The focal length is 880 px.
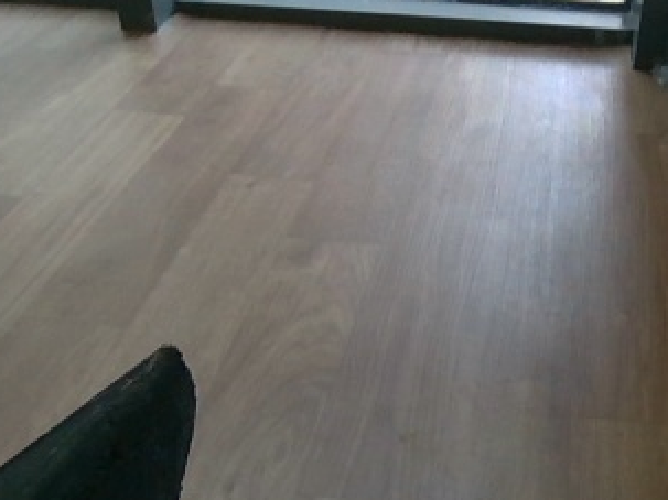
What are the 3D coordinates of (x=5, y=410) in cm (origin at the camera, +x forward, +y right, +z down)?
(84.4, -28.9, 14.2)

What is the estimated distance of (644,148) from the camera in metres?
1.126

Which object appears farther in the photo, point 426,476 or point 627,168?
point 627,168

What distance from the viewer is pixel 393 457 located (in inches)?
29.69

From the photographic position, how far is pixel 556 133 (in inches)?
46.24

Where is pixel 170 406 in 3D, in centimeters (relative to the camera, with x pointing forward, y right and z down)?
(9.7, -1.7, 1.6)

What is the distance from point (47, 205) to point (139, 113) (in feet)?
0.805

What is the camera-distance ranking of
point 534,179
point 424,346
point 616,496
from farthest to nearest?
1. point 534,179
2. point 424,346
3. point 616,496

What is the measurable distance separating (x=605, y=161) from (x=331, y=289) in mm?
416

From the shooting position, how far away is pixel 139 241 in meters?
1.043

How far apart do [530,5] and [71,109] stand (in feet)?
2.619

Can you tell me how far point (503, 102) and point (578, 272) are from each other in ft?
1.347

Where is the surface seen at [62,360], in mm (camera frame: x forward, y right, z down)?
(891, -254, 103)

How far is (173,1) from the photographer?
65.85 inches

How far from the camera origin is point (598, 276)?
3.015 feet

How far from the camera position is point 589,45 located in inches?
55.94

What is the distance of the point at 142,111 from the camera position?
1.315 metres

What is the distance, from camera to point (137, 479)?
9.0 cm

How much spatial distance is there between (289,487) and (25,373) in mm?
301

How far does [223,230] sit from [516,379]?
405 mm

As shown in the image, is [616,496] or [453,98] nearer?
[616,496]

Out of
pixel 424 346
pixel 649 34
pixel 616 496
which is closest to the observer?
pixel 616 496
